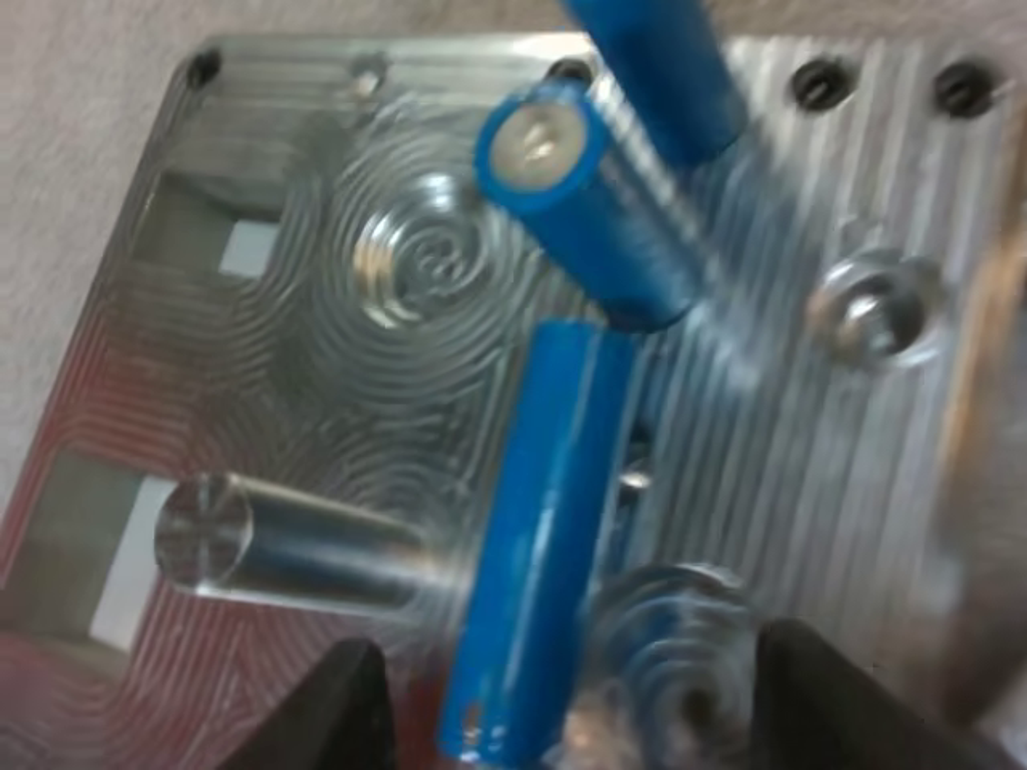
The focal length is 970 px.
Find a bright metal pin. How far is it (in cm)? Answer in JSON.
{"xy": [291, 538], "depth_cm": 13.6}
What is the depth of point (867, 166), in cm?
15.2
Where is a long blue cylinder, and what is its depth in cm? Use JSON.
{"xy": [538, 531], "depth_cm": 13.9}
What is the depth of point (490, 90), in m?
0.19
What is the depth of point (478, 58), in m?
0.19
